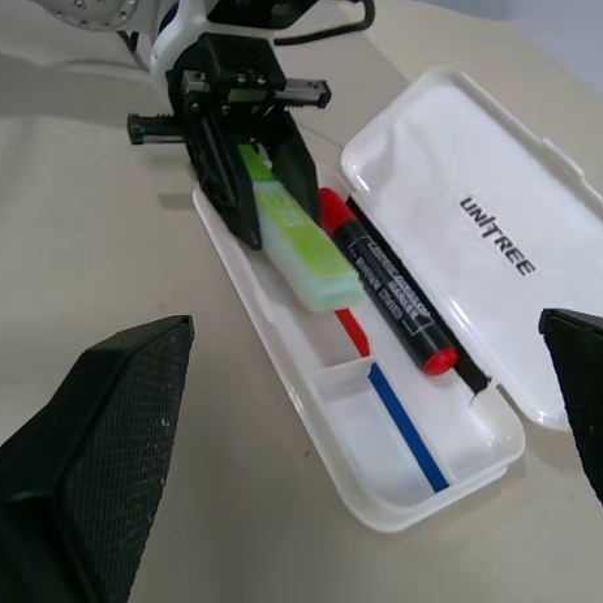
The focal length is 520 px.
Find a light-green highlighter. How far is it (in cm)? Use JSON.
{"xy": [304, 254], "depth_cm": 22.3}
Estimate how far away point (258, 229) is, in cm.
23.0
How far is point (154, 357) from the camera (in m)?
0.082
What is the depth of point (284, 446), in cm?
20.3
